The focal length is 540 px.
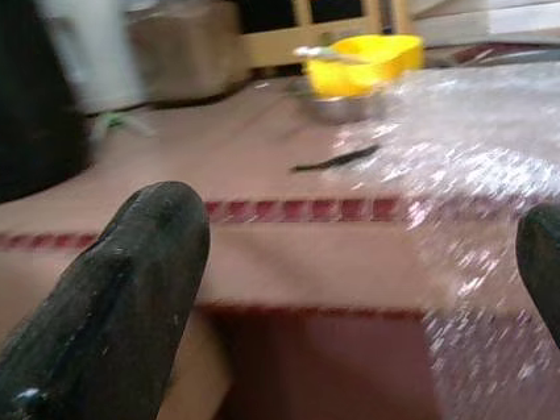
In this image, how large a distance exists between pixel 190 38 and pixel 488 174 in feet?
1.437

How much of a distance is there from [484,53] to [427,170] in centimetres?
46.2

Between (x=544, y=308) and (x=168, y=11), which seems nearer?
(x=544, y=308)

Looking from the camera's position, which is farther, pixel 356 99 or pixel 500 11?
pixel 500 11

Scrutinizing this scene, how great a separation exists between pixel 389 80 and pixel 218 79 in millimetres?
289

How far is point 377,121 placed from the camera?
382 mm

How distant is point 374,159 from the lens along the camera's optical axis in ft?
1.133

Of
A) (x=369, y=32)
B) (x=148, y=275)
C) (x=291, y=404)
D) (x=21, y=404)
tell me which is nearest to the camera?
(x=21, y=404)

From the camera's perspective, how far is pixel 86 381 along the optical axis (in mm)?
63

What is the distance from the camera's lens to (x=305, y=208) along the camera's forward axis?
0.337m

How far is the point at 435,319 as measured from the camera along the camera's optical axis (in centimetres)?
30.9

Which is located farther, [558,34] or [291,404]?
[558,34]

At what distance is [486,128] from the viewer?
317 mm

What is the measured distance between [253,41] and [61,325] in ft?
2.224

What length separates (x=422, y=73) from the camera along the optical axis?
40.1cm

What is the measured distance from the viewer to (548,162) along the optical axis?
0.898ft

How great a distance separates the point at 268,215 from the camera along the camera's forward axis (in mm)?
345

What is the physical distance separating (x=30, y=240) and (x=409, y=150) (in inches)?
10.28

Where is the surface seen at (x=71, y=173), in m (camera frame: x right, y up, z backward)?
(-0.183, 0.033, -0.489)

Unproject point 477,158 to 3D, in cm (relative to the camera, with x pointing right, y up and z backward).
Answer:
(11.3, 2.9, -29.3)

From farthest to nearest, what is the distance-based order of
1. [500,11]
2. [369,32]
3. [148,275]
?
[500,11]
[369,32]
[148,275]

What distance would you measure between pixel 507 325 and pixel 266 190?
0.177 meters

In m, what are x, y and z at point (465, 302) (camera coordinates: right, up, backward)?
(0.108, -0.054, -0.300)
